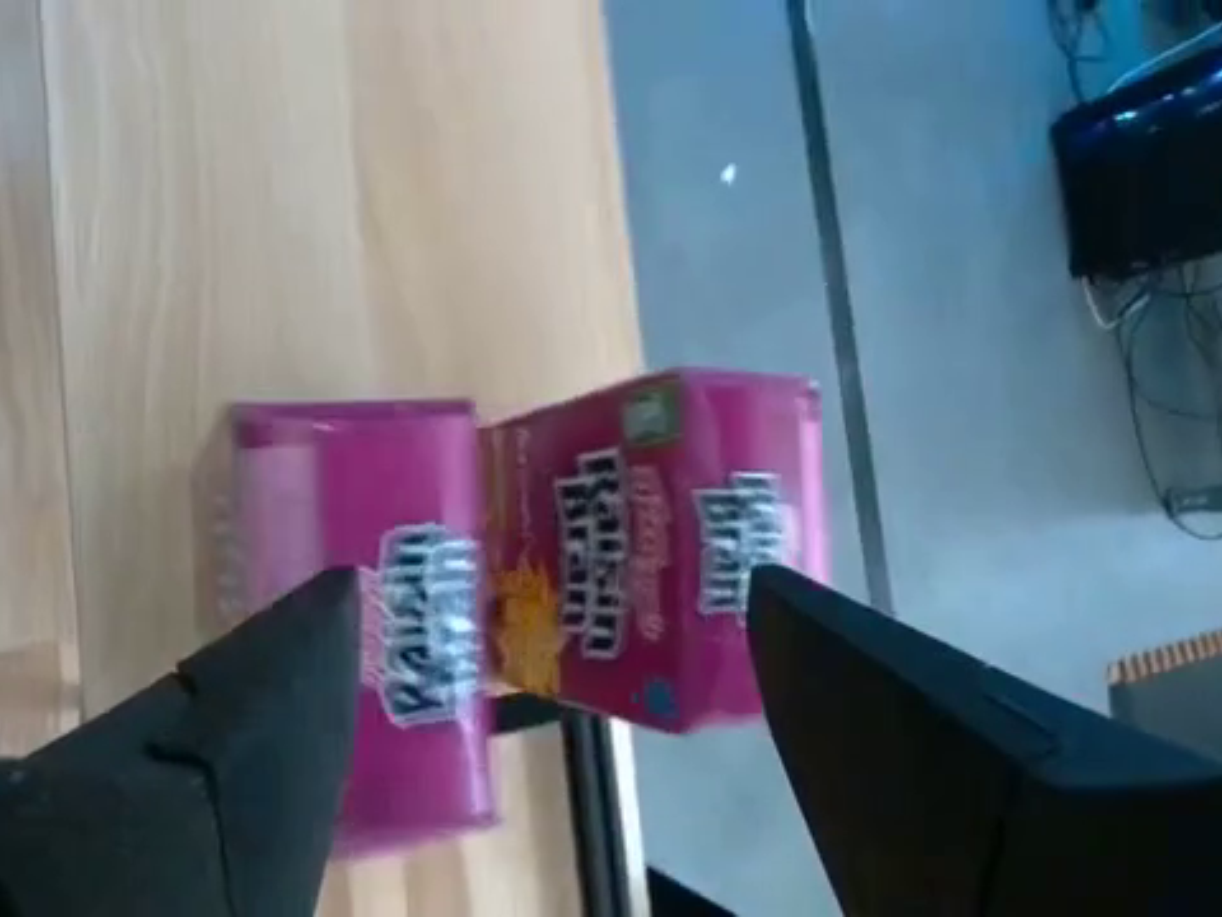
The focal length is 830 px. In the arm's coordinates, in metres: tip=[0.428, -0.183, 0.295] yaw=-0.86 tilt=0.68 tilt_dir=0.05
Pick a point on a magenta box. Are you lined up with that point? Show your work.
Magenta box: pixel (365, 475)
Going straight down, the gripper lands at: (222, 592)
Error right in the picture ≈ -0.003 m
Error up in the picture ≈ 0.027 m
Picture right, in the arm's axes = (cos(yaw), sin(yaw)) = (cos(-0.86), sin(-0.86)) = (0.652, -0.758)
Picture up, in the arm's axes = (-sin(yaw), cos(yaw)) = (0.758, 0.652)
Move = error right × picture right + error up × picture up = -0.003 × (0.652, -0.758) + 0.027 × (0.758, 0.652) = (0.019, 0.020) m
New position = tip + move = (0.428, -0.183) + (0.019, 0.020) = (0.447, -0.163) m
Distance to move = √(0.019² + 0.020²) = 0.028 m
Lined up (within 0.02 m)? 0.028 ≥ 0.02, so no
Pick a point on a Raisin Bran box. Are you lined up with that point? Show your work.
Raisin Bran box: pixel (655, 480)
Going straight down, the gripper lands at: (222, 592)
Error right in the picture ≈ 0.044 m
Error up in the picture ≈ 0.023 m
Picture right, in the arm's axes = (cos(yaw), sin(yaw)) = (cos(-0.86), sin(-0.86)) = (0.652, -0.758)
Picture up, in the arm's axes = (-sin(yaw), cos(yaw)) = (0.758, 0.652)
Move = error right × picture right + error up × picture up = 0.044 × (0.652, -0.758) + 0.023 × (0.758, 0.652) = (0.046, -0.018) m
New position = tip + move = (0.428, -0.183) + (0.046, -0.018) = (0.474, -0.201) m
Distance to move = √(0.046² + (-0.018)²) = 0.049 m
Lined up (within 0.02 m)? 0.049 ≥ 0.02, so no
